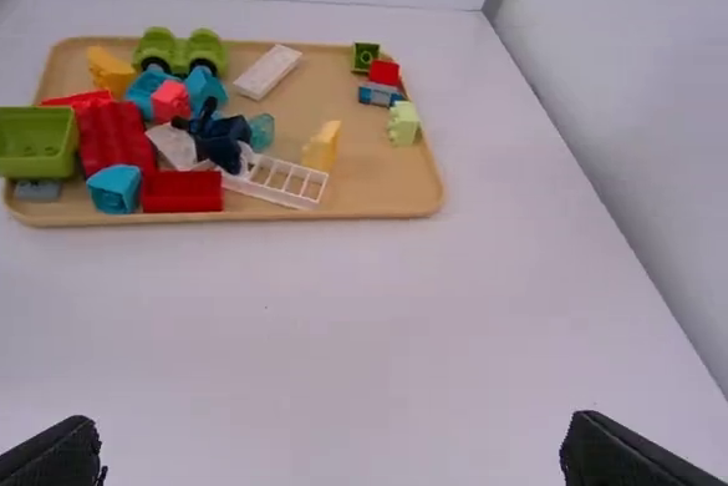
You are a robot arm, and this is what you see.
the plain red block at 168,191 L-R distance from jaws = left: 0.134 m
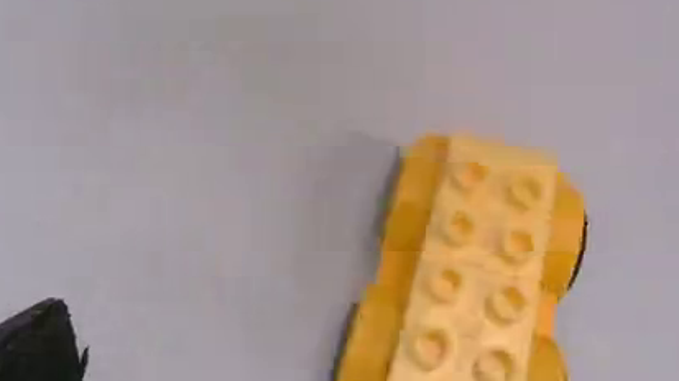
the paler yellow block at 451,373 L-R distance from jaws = right: 0.014 m
